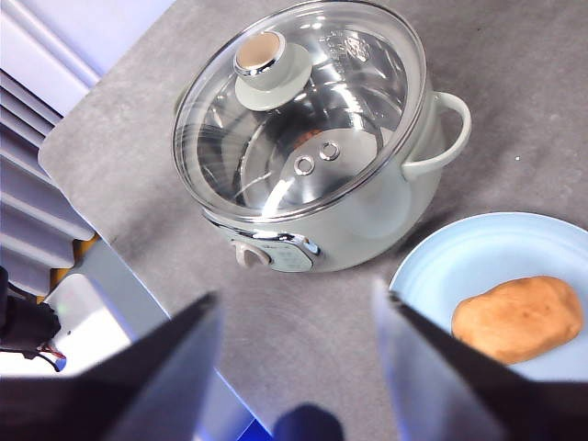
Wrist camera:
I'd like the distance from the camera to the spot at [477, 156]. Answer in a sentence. The camera is 42.8 centimeters from the spot at [477, 156].
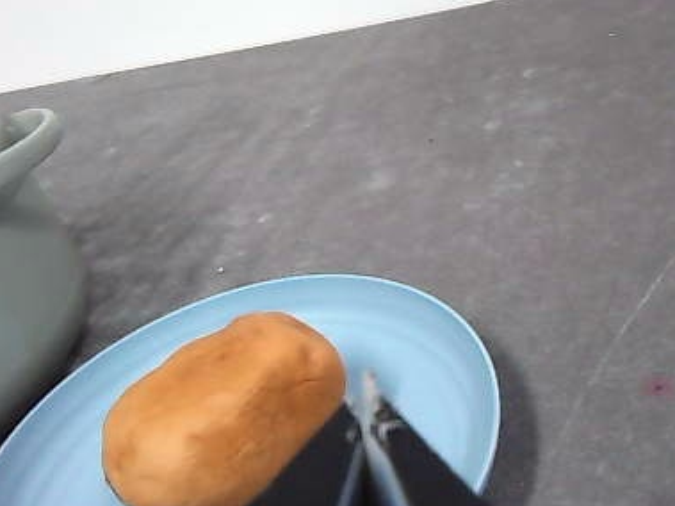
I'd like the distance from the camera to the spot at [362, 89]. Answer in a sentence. The camera is 64.6 centimeters from the spot at [362, 89].
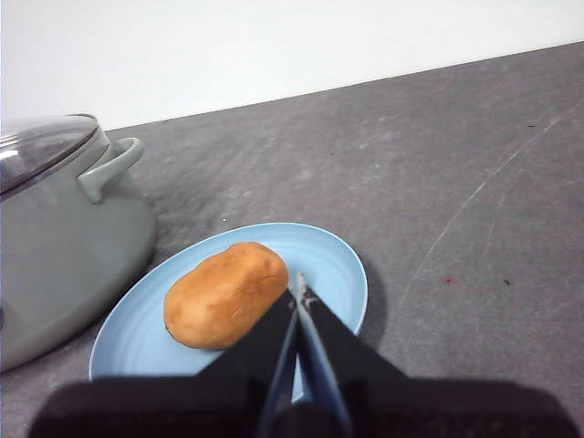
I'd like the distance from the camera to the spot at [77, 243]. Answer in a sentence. The camera is 31.8 centimeters from the spot at [77, 243].
